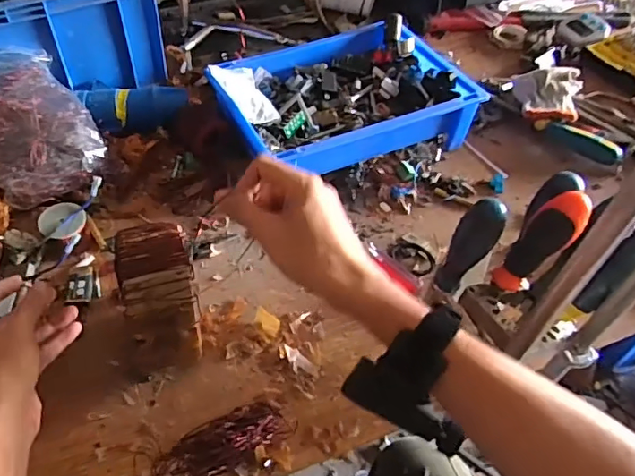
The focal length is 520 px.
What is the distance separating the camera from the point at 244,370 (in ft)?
1.72

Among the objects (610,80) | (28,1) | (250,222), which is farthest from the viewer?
(610,80)

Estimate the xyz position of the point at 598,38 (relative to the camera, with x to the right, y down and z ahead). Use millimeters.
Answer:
(458, -335, 922)

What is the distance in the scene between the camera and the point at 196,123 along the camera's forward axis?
2.211ft

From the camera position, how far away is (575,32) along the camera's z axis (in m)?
0.93

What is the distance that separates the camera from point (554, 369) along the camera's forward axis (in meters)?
0.52

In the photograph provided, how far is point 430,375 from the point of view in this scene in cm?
35.4

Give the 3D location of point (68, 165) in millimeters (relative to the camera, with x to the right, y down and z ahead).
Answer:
(-304, -88, 599)

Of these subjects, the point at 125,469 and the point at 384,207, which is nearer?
the point at 125,469

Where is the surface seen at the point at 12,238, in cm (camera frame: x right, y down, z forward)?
(-35.2, 0.0, 56.4)

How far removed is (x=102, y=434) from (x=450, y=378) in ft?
1.04

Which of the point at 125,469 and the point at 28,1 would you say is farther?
the point at 28,1

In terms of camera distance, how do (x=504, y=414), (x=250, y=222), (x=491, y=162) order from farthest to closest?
(x=491, y=162), (x=250, y=222), (x=504, y=414)

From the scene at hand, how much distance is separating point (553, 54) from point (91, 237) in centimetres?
75.5

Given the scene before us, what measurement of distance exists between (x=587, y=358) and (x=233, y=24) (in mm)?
708

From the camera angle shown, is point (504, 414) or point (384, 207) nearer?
point (504, 414)

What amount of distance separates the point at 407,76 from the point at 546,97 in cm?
19.9

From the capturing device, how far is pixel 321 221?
0.38 meters

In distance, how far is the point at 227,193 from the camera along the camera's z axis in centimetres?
41.6

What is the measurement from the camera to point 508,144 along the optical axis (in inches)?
29.79

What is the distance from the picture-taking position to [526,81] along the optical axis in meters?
0.79

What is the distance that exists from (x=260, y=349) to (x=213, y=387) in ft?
0.20

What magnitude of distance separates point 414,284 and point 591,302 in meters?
0.16
